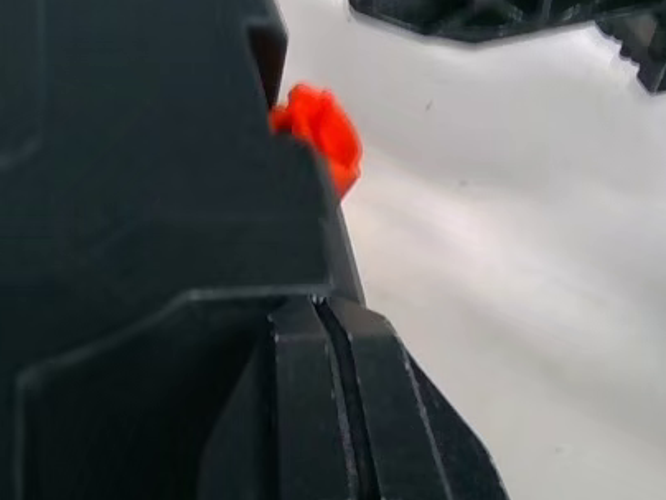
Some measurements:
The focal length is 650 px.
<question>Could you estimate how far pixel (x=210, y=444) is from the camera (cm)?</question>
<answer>Roughly 6.3 cm.</answer>
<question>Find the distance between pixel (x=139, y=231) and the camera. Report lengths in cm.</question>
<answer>Roughly 9.9 cm.</answer>
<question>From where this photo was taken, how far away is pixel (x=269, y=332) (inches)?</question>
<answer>Roughly 3.1 in.</answer>
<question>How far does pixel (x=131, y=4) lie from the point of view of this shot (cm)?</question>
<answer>Roughly 12.8 cm.</answer>
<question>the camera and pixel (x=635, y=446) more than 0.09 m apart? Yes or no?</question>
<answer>Yes.</answer>
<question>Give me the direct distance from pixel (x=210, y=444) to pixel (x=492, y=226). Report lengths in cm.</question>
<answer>Roughly 16.9 cm.</answer>
